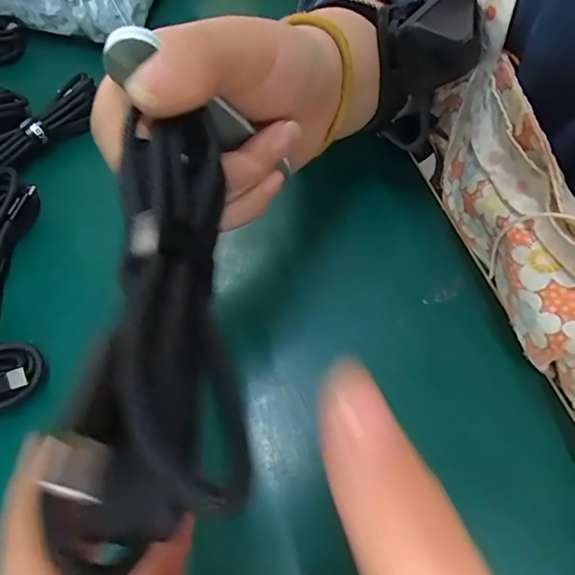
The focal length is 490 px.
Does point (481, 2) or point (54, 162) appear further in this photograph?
point (54, 162)

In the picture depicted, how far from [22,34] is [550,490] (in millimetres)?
451

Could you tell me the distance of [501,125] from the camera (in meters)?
0.225

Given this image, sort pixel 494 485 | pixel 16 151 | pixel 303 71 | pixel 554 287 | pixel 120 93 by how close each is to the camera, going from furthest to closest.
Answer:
1. pixel 16 151
2. pixel 494 485
3. pixel 554 287
4. pixel 303 71
5. pixel 120 93

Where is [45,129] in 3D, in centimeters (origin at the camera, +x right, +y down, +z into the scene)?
(-15.7, -10.3, 29.0)

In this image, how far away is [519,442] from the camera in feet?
0.773

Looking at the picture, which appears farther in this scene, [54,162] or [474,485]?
[54,162]

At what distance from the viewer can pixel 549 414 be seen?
23.5 cm

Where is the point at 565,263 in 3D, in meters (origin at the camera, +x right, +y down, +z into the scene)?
(0.110, -0.011, 0.208)

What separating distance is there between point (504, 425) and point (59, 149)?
29.8 cm

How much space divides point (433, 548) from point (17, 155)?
30.4 cm

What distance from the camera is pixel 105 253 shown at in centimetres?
30.1

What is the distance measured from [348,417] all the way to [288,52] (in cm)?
12.5

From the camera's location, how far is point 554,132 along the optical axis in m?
0.208

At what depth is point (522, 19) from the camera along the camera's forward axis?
21.6 centimetres

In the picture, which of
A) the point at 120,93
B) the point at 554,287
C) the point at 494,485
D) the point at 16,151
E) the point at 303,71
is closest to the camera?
the point at 120,93

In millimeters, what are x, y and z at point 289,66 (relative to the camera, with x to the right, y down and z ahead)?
(1, -78, 163)

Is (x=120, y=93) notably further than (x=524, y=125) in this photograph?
No

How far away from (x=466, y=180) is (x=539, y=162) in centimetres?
4.0

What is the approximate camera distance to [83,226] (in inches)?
11.82

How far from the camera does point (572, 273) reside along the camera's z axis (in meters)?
0.205

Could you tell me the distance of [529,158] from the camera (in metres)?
0.215

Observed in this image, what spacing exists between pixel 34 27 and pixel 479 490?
434 mm
